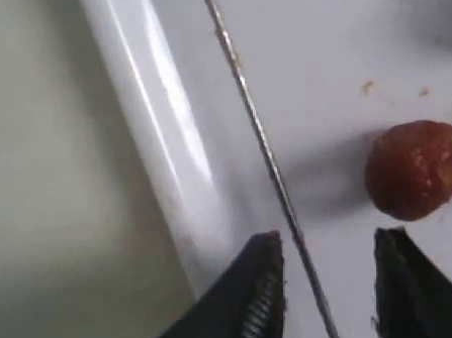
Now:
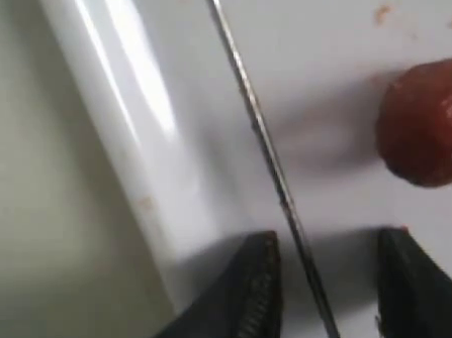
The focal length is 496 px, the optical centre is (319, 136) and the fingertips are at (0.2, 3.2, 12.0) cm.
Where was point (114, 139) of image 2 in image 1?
[163, 188]
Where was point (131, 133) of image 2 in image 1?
[177, 183]
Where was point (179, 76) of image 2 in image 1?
[214, 138]
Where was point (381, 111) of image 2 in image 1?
[369, 162]
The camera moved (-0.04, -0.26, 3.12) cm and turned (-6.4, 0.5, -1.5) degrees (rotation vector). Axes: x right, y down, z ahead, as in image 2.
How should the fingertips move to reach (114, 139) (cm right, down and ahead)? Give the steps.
Match in image 1: (163, 188)
Lens distortion: small
Without the rotation = (163, 188) rotated by (6.4, -0.5, 1.5) degrees = (158, 128)
Disparity in x = 158 - 114 = 44 px
Pixels from centre = 158 - 319 = -161 px
Depth = (focal length * move right - pixels from centre * move ahead) / disparity = (496 * (-0.04) - (-161) * 3.12) / 44 = (-19.84 - (-502.32)) / 44 = 482.48 / 44 = 11.0 cm
Right of the camera = (x - centre x) * depth / focal length = (114 - 319) * 11.0 / 496 = -4.5 cm
Down from the camera = (y - centre y) * depth / focal length = (139 - 136) * 11.0 / 496 = 0.1 cm
Offset = (right, down, depth) - fingertips = (-4.5, 0.1, 11.0) - (0.2, 3.2, 12.0) = (-4.7, -3.1, -1.0) cm
If I closed now, would that point be between the fingertips? no
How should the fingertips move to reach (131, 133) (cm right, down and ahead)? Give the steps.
Match in image 1: (177, 183)
Lens distortion: small
Without the rotation = (177, 183) rotated by (6.4, -0.5, 1.5) degrees = (172, 124)
Disparity in x = 172 - 131 = 41 px
Pixels from centre = 172 - 319 = -147 px
Depth = (focal length * move right - pixels from centre * move ahead) / disparity = (496 * (-0.04) - (-147) * 3.12) / 41 = (-19.84 - (-458.64)) / 41 = 438.8 / 41 = 10.7 cm
Right of the camera = (x - centre x) * depth / focal length = (131 - 319) * 10.7 / 496 = -4.1 cm
Down from the camera = (y - centre y) * depth / focal length = (133 - 136) * 10.7 / 496 = -0.1 cm
Offset = (right, down, depth) - fingertips = (-4.1, -0.1, 10.7) - (0.2, 3.2, 12.0) = (-4.3, -3.3, -1.3) cm
If I closed now, would that point be between the fingertips? no
